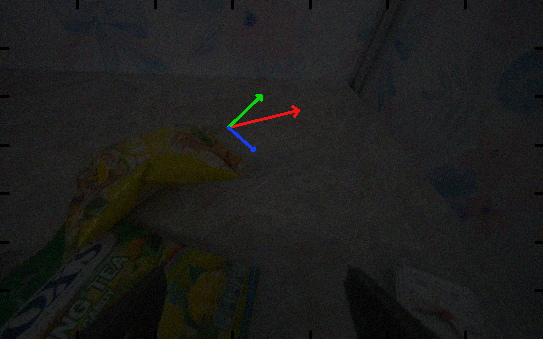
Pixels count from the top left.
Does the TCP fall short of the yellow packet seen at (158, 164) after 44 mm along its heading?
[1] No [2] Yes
[2] Yes

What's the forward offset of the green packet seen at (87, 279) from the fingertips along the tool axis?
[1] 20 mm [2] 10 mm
[1] 20 mm

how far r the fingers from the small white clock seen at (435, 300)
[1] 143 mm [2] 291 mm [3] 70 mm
[1] 143 mm

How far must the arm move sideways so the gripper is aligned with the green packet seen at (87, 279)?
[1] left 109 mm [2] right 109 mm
[1] left 109 mm

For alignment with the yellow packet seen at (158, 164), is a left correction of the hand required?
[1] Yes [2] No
[1] Yes

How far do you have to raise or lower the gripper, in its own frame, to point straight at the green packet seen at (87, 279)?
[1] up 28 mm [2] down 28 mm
[2] down 28 mm

